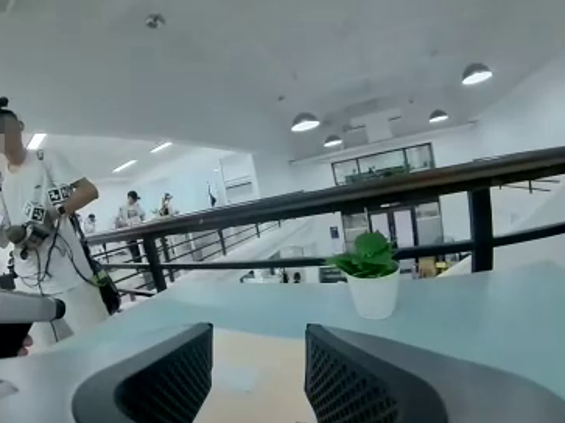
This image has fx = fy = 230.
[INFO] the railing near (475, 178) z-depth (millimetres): 497
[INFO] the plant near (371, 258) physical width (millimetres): 112
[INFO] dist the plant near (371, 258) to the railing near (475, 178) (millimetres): 423
